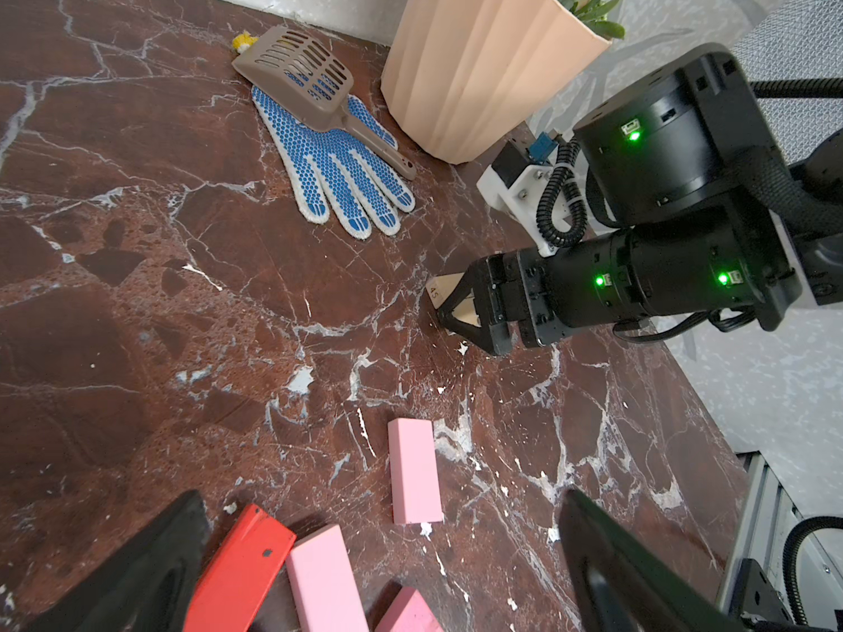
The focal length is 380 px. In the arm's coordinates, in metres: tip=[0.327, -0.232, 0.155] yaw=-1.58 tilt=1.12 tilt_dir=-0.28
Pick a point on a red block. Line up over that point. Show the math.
Red block: at (248, 560)
Going straight down, the gripper lands at: (252, 539)
Gap right in the picture: about 0.000 m
Gap up in the picture: about -0.008 m
Picture right, in the arm's axes = (cos(yaw), sin(yaw)) = (cos(-1.58), sin(-1.58)) = (-0.009, -1.000)
Picture up, in the arm's axes = (-sin(yaw), cos(yaw)) = (1.000, -0.009)
Move = gap right * picture right + gap up * picture up = 0.000 * (-0.009, -1.000) + (-0.008) * (1.000, -0.009) = (-0.008, 0.000) m
Goal = tip + move = (0.327, -0.232) + (-0.008, 0.000) = (0.319, -0.232) m
Distance to move = sqrt((-0.008)^2 + 0.000^2) = 0.008 m
Lined up before moving (within 0.02 m)? 0.008 < 0.02, so yes
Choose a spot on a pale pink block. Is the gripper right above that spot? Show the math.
Pale pink block: at (319, 567)
Going straight down, the gripper lands at: (252, 539)
Gap right in the picture: about 0.037 m
Gap up in the picture: about -0.012 m
Picture right, in the arm's axes = (cos(yaw), sin(yaw)) = (cos(-1.58), sin(-1.58)) = (-0.009, -1.000)
Picture up, in the arm's axes = (-sin(yaw), cos(yaw)) = (1.000, -0.009)
Move = gap right * picture right + gap up * picture up = 0.037 * (-0.009, -1.000) + (-0.012) * (1.000, -0.009) = (-0.012, -0.037) m
Goal = tip + move = (0.327, -0.232) + (-0.012, -0.037) = (0.315, -0.269) m
Distance to move = sqrt((-0.012)^2 + (-0.037)^2) = 0.039 m
Lined up (within 0.02 m)? 0.039 >= 0.02, so no
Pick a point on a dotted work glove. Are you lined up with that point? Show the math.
Dotted work glove: at (330, 164)
Going straight down, the gripper lands at: (252, 539)
Gap right in the picture: about 0.020 m
Gap up in the picture: about 0.278 m
Picture right, in the arm's axes = (cos(yaw), sin(yaw)) = (cos(-1.58), sin(-1.58)) = (-0.009, -1.000)
Picture up, in the arm's axes = (-sin(yaw), cos(yaw)) = (1.000, -0.009)
Move = gap right * picture right + gap up * picture up = 0.020 * (-0.009, -1.000) + 0.278 * (1.000, -0.009) = (0.278, -0.023) m
Goal = tip + move = (0.327, -0.232) + (0.278, -0.023) = (0.605, -0.255) m
Distance to move = sqrt(0.278^2 + (-0.023)^2) = 0.279 m
Lined up (within 0.02 m)? 0.279 >= 0.02, so no
